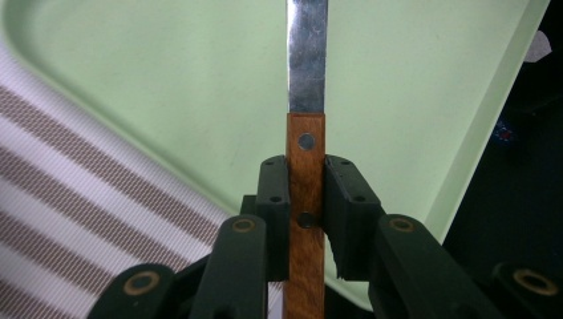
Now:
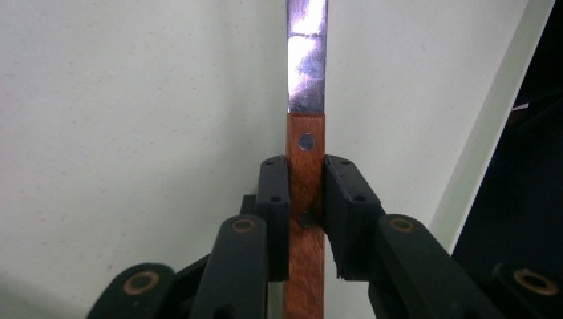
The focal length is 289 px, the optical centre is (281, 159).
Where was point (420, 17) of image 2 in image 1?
[434, 15]
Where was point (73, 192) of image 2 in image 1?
[205, 120]
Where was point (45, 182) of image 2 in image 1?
[190, 113]
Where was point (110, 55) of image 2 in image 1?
[226, 38]
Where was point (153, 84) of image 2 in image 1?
[251, 56]
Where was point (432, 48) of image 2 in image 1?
[445, 37]
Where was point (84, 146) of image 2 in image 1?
[211, 92]
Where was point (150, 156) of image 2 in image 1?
[250, 101]
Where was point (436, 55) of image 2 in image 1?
[448, 42]
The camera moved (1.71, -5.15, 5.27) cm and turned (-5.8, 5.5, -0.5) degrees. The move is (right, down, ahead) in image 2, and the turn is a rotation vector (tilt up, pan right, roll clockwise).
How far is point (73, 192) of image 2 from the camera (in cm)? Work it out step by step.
In image 1: (205, 120)
Lens distortion: small
Corrected for the turn = (205, 120) rotated by (5.8, -5.5, 0.5) degrees = (173, 87)
Shift in y = 87 - 192 = -105 px
Pixels from centre = 87 - 159 = -72 px
Depth = (focal length · move down - pixels from centre · move ahead) / shift = (289 · (-5.15) - (-72) · 5.27) / (-105) = (-1488.35 - (-379.44)) / (-105) = -1108.91 / (-105) = 10.6 cm
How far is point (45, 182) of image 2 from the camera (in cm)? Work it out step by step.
In image 1: (190, 113)
Lens distortion: small
Corrected for the turn = (190, 113) rotated by (5.8, -5.5, 0.5) degrees = (157, 79)
Shift in x = 157 - 45 = 112 px
Pixels from centre = 157 - 281 = -124 px
Depth = (focal length · move right - pixels from centre · move ahead) / shift = (289 · 1.71 - (-124) · 5.27) / 112 = (494.19 - (-653.48)) / 112 = 1147.67 / 112 = 10.2 cm
